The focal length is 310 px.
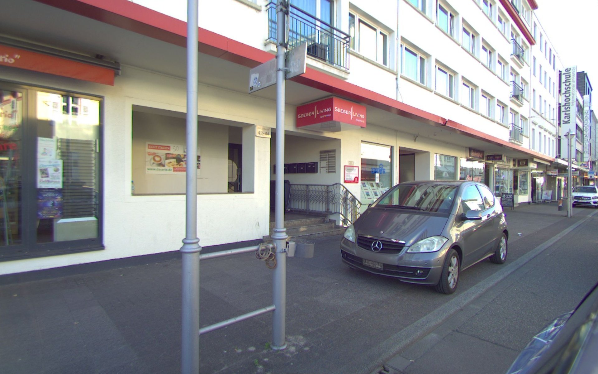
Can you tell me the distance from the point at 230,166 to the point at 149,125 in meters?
2.38

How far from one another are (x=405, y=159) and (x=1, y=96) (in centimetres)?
1689

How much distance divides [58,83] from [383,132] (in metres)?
8.84

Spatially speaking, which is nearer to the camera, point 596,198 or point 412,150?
point 412,150

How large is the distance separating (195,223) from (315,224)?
11.8 ft

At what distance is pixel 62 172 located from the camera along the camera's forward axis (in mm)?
4734

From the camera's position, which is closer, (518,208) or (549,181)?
(518,208)

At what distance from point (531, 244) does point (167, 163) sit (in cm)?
937

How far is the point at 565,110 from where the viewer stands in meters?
34.8

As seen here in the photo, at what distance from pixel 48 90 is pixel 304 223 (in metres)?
6.08

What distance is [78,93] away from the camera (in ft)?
15.8

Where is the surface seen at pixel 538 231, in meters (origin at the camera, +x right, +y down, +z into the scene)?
(7.91, 1.51, 10.03)

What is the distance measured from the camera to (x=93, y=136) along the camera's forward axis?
5.08 meters

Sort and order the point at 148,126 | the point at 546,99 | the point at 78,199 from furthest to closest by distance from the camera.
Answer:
the point at 546,99, the point at 148,126, the point at 78,199

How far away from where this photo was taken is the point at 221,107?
6372 mm

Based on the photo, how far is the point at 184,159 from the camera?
7952 mm

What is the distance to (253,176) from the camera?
7.03m

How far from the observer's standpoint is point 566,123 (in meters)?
34.8

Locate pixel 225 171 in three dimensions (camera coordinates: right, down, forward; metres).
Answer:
(-1.97, -0.33, 8.71)

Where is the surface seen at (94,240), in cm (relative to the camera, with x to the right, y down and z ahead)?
(-321, 87, 495)

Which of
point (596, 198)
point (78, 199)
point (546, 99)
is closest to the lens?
point (78, 199)

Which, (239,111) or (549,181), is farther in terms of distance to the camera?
(549,181)

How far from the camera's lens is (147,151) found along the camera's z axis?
24.2 feet
